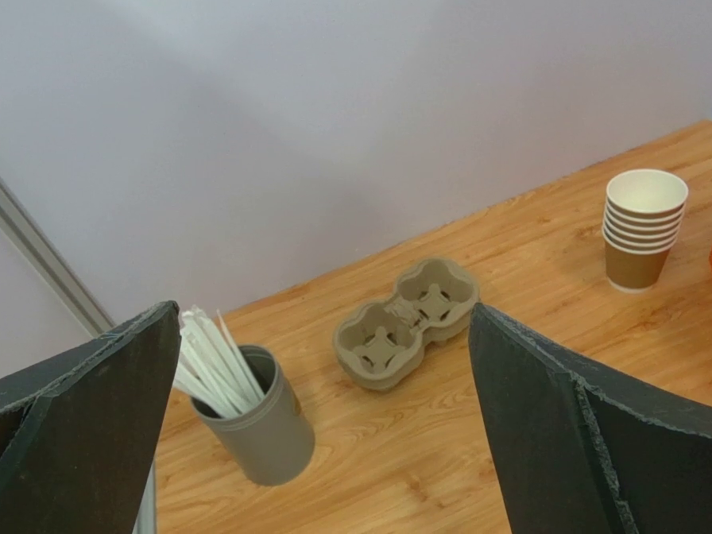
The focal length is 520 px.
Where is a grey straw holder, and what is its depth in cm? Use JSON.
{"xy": [267, 437], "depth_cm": 59.0}
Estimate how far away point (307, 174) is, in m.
0.802
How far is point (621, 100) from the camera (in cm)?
88.5
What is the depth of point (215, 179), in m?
0.765
